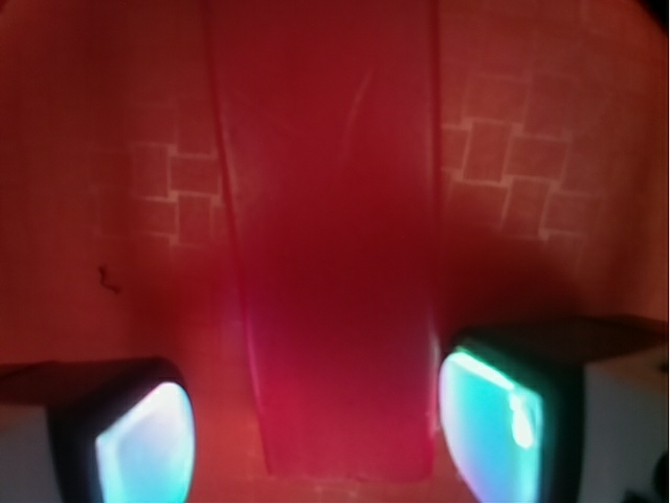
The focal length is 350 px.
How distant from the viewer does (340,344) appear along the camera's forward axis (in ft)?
0.221

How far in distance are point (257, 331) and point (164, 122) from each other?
0.044 meters

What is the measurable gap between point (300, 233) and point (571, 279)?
0.054 m

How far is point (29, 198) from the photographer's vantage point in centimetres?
6.8

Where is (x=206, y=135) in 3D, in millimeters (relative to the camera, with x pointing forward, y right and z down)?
(62, -20, -22)

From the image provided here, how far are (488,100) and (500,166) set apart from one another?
1.2cm

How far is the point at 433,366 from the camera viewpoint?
0.067 m

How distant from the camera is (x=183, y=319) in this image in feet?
0.237

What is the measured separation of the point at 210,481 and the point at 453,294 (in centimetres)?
7.4

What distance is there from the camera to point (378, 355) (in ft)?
0.221

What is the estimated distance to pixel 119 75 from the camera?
0.061 m

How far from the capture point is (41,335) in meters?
0.076

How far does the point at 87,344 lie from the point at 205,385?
0.029 meters

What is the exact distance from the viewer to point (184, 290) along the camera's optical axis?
7.1 cm

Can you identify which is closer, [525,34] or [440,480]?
[525,34]

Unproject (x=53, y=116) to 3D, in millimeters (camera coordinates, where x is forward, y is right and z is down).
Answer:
(63, -52, -27)

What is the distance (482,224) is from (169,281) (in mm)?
63

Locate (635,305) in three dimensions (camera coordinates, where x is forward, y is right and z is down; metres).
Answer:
(0.065, 0.066, 0.010)

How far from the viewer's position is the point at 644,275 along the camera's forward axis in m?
0.064
